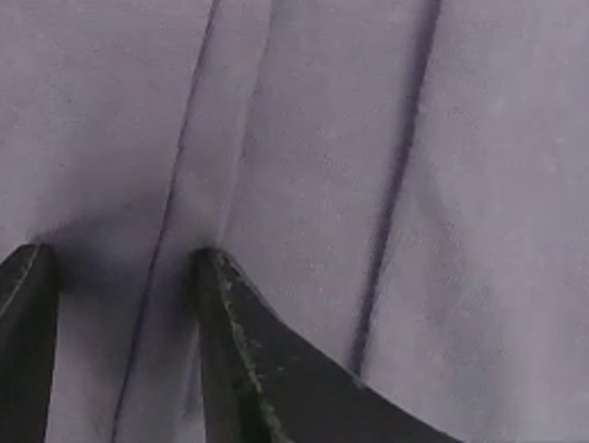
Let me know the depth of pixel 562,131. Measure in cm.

about 15.3 cm

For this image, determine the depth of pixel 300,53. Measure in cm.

about 14.6 cm

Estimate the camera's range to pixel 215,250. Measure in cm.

about 14.3 cm

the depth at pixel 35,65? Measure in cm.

about 13.8 cm

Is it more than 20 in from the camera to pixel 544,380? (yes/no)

no

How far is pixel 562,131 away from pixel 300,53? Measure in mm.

about 45 mm

